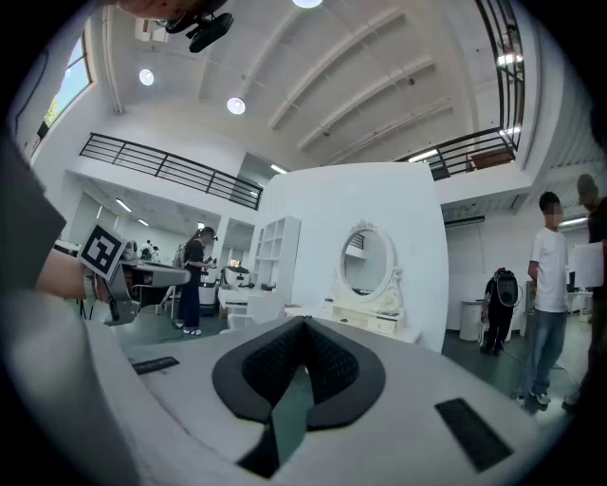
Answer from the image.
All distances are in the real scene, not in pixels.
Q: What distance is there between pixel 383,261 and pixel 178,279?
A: About 121 cm
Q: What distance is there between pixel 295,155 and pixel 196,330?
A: About 607 cm
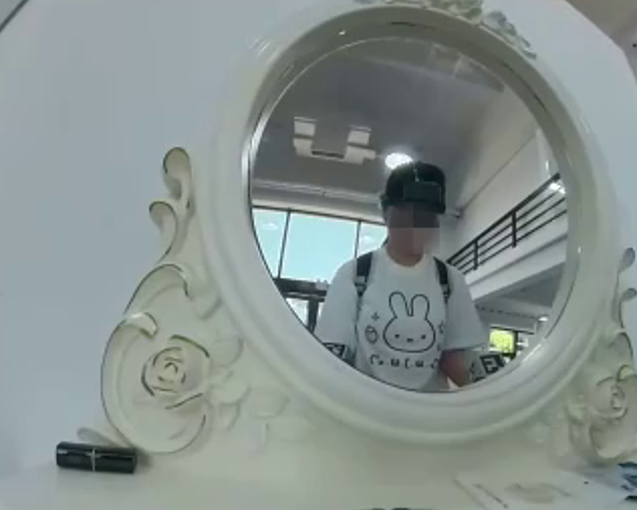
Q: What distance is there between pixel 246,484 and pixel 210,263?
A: About 21 cm
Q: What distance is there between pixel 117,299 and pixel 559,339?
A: About 48 cm
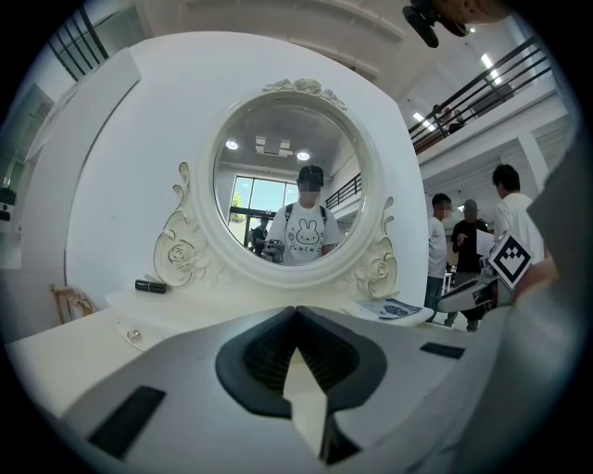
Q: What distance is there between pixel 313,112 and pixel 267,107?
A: About 17 cm
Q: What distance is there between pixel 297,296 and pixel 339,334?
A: About 26 cm
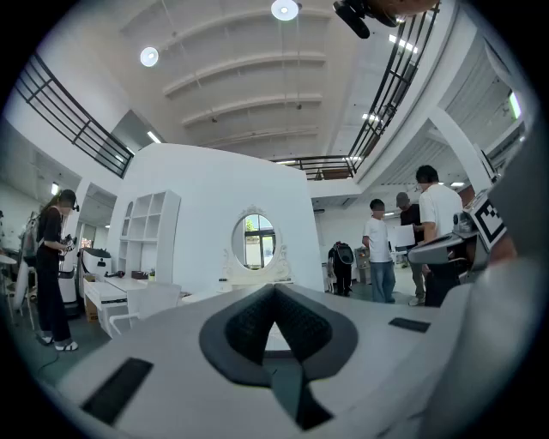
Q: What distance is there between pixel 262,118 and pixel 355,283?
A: About 653 cm
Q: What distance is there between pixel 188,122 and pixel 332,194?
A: About 562 cm
